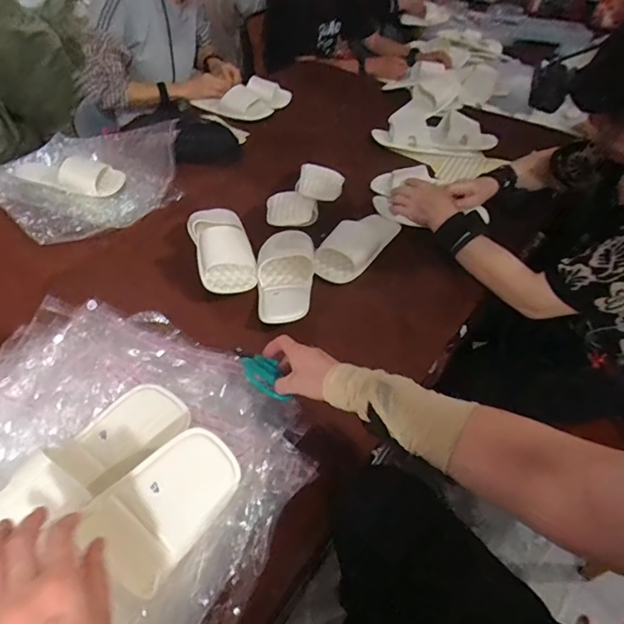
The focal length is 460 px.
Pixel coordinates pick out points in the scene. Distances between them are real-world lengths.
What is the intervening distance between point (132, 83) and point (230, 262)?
2.673ft

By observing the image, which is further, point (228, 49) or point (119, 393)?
point (228, 49)

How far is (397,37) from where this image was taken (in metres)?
2.473

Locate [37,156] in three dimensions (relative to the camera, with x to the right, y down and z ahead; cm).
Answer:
(-63.2, -35.8, 106.4)

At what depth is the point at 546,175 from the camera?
40.11 inches

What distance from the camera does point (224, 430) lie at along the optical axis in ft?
1.780

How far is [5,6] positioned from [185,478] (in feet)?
8.099

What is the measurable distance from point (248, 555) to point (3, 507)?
9.30 inches

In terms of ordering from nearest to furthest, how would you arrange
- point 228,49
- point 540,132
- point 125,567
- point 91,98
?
1. point 125,567
2. point 91,98
3. point 540,132
4. point 228,49

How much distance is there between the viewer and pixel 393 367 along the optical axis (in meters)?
0.816

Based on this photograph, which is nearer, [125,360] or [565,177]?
[125,360]

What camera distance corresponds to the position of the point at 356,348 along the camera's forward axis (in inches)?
32.23

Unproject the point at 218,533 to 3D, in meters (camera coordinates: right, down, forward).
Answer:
(-0.095, 0.225, 0.470)

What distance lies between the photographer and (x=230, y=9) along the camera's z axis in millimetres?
2038

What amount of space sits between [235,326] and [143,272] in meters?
0.222

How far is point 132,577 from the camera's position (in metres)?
0.422

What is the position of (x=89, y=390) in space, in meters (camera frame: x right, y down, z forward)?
(-0.270, 0.095, 0.560)

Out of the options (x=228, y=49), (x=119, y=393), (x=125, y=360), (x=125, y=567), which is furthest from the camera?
(x=228, y=49)

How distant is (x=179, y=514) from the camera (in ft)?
1.522

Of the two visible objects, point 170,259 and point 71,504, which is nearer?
point 71,504

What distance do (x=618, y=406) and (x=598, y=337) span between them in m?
0.206

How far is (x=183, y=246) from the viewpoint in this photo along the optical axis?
849 mm

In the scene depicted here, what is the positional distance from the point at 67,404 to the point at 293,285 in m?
0.378
